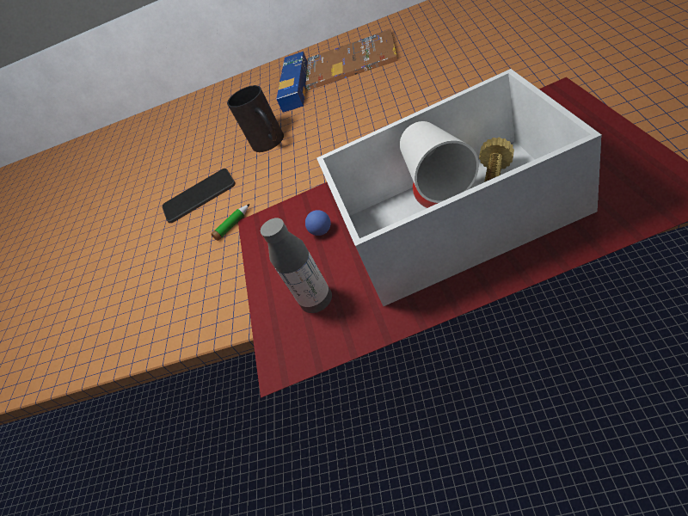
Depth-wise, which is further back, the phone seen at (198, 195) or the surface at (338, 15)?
the surface at (338, 15)
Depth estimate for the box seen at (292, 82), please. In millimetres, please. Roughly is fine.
1085 millimetres
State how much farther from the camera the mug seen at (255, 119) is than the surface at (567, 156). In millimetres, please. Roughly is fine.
396 millimetres
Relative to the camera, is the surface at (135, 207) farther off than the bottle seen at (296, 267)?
yes
